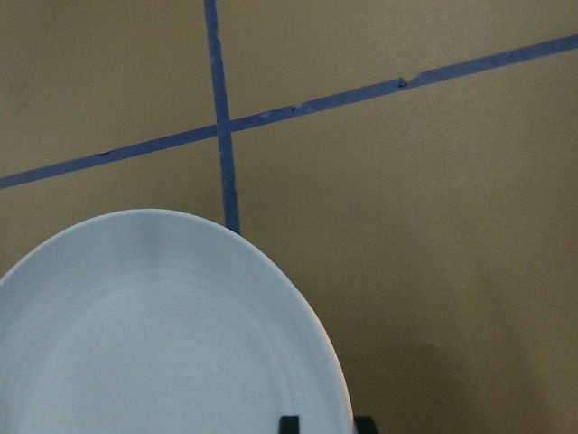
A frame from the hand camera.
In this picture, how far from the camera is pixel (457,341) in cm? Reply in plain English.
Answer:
Somewhere near 22.7 centimeters.
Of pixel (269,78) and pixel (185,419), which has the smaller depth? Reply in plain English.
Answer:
The nearer one is pixel (185,419).
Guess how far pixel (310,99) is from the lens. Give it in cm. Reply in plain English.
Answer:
Somewhere near 29.2 centimeters.
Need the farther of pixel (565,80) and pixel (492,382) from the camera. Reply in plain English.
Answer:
The farther one is pixel (565,80).
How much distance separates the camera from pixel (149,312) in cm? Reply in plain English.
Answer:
Estimated at 24.4 centimeters.
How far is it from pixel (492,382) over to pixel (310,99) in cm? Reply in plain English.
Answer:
It comes to 20.6 centimeters.
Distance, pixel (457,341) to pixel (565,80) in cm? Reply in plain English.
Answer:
Looks like 17.4 centimeters.
